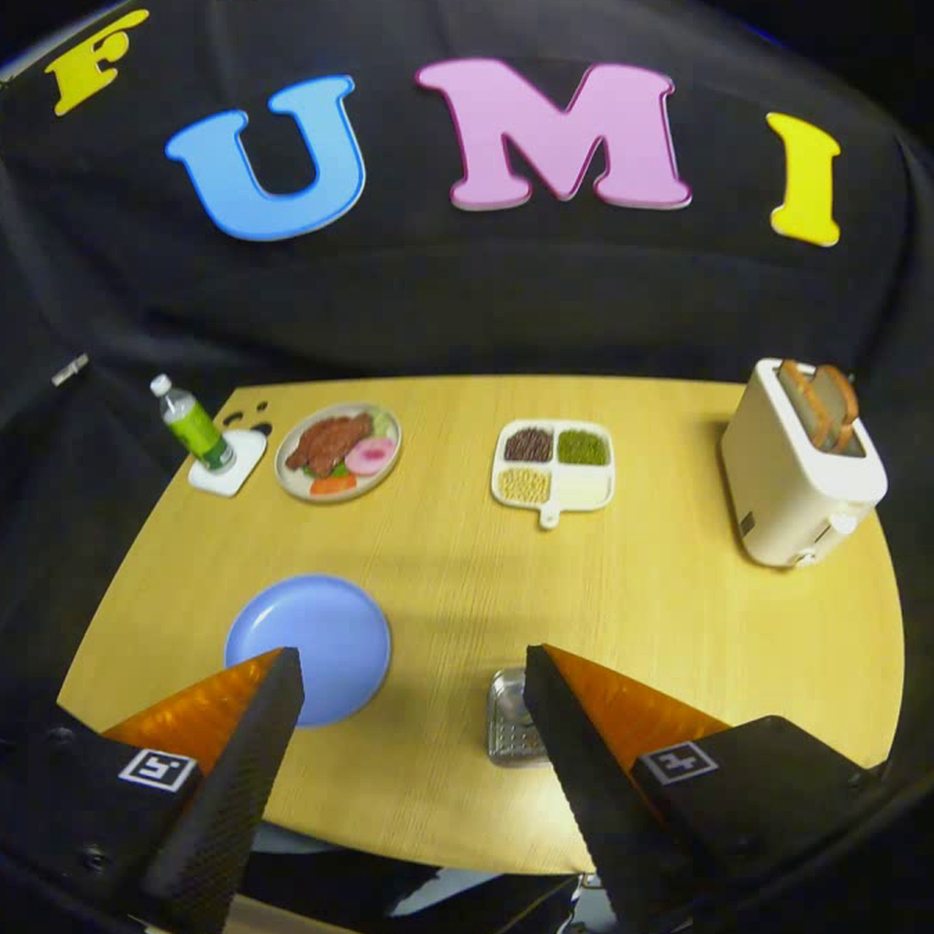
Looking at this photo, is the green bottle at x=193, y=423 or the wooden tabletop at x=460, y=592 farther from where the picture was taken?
The green bottle is farther.
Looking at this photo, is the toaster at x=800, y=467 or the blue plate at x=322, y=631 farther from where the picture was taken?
The blue plate is farther.
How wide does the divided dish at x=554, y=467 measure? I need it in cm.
Roughly 16.0 cm.
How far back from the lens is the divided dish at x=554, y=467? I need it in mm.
Its depth is about 566 mm.
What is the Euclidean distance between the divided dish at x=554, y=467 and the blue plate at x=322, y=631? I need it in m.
That's roughly 0.366 m.
